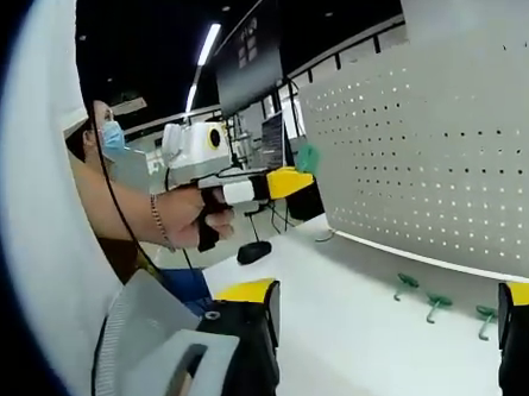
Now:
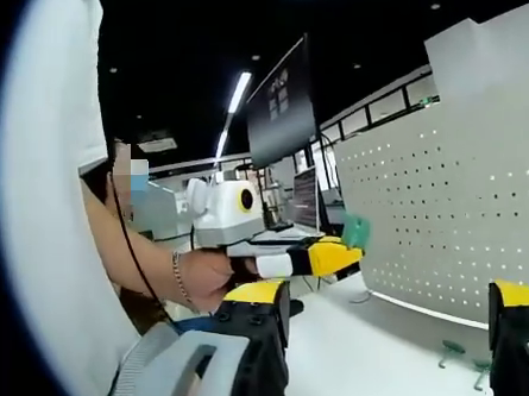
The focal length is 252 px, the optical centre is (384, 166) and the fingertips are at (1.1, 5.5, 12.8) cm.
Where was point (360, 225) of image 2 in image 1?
[310, 153]
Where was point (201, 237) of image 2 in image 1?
[176, 176]
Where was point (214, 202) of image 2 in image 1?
[187, 142]
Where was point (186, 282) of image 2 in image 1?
[163, 219]
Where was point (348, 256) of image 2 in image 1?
[301, 180]
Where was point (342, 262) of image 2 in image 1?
[296, 185]
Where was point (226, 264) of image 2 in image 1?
[198, 197]
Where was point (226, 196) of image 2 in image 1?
[197, 134]
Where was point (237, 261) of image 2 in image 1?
[206, 191]
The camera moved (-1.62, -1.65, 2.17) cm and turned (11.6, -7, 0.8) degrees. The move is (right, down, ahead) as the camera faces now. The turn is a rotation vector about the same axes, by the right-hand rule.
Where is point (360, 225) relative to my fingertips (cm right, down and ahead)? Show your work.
Same point in image 1: (310, 153)
Lens distortion: too large to triangulate
Estimated depth ≈ 22.5 cm
Right of the camera = (x - centre x) × depth / focal length = (360 - 384) × 22.5 / 252 = -2.1 cm
Down from the camera = (y - centre y) × depth / focal length = (225 - 166) × 22.5 / 252 = 5.3 cm
Offset = (right, down, depth) - fingertips = (-2.1, 5.3, 22.5) - (1.1, 5.5, 12.8) = (-3.2, -0.2, 9.7) cm
Between the fingers? no
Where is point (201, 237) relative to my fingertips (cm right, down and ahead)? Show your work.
Same point in image 1: (176, 176)
Lens distortion: too large to triangulate
Estimated depth ≈ 20.1 cm
Right of the camera ≈ -18.9 cm
Down from the camera ≈ 7.3 cm
Offset = (right, down, depth) - fingertips = (-18.9, 7.3, 20.1) - (1.1, 5.5, 12.8) = (-20.0, 1.8, 7.3) cm
Between the fingers? no
